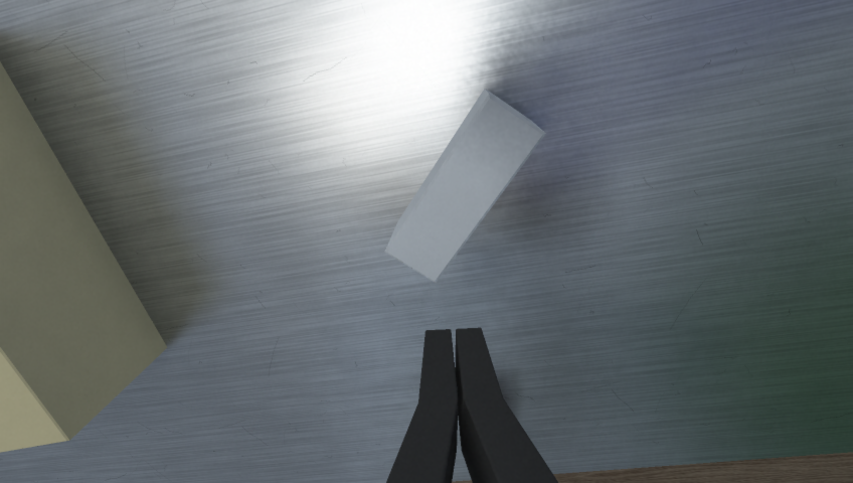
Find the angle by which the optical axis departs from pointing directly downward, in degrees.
23 degrees
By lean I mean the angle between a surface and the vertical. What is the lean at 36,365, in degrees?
0 degrees
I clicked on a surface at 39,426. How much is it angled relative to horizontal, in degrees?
0 degrees
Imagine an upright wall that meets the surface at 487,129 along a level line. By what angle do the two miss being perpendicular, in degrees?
0 degrees
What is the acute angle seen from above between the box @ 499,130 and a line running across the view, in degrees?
58 degrees
